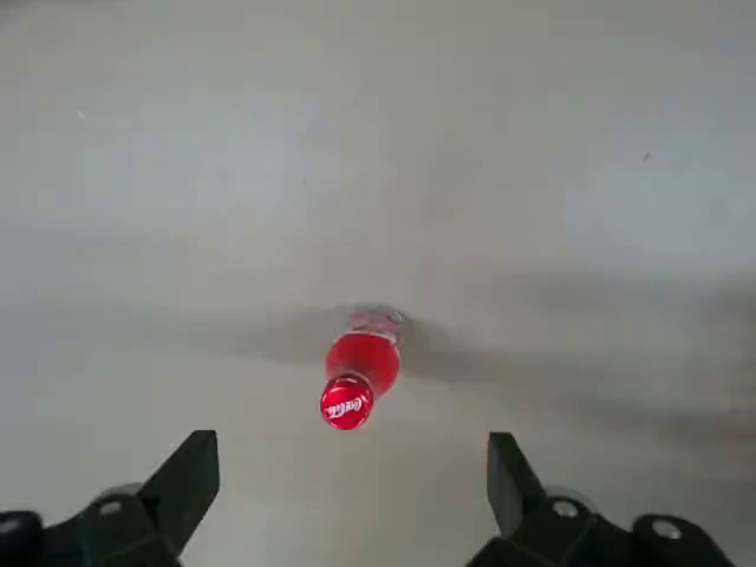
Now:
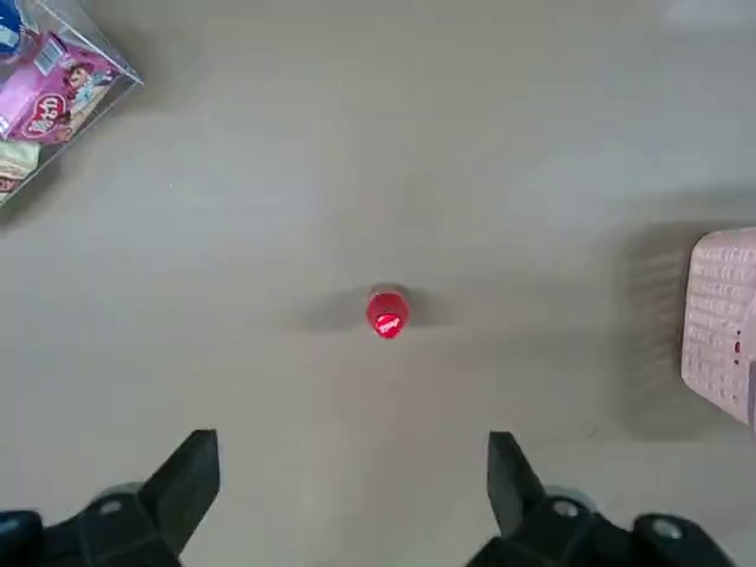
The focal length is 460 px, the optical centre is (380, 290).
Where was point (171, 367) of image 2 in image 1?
[60, 384]
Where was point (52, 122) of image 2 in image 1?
out of view
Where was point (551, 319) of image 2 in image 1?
[620, 395]
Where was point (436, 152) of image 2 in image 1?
[479, 117]
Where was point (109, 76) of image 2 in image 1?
out of view
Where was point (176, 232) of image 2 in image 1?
[81, 192]
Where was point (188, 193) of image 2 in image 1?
[102, 137]
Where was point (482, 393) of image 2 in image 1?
hidden
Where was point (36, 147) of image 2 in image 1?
out of view
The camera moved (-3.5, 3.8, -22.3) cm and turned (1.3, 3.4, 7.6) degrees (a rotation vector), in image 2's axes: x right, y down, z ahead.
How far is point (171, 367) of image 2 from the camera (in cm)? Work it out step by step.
Match in image 1: (60, 384)
Lens distortion: small
Corrected for the turn = (60, 384) rotated by (-1.3, -3.4, -7.6) degrees = (33, 445)
Parallax in x = 33 − 171 = -138 px
Pixels from centre = 33 − 380 = -347 px
Depth = (focal length × move right − pixels from centre × move ahead) ÷ parallax = (460 × (-3.5) − (-347) × (-22.3)) ÷ (-138) = (-1610 − 7738.1) ÷ (-138) = -9348.1 ÷ (-138) = 67.7 cm
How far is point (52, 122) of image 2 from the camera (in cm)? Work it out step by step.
Match in image 1: out of view, so can't triangulate
Depth by eye ≈ 57.5 cm
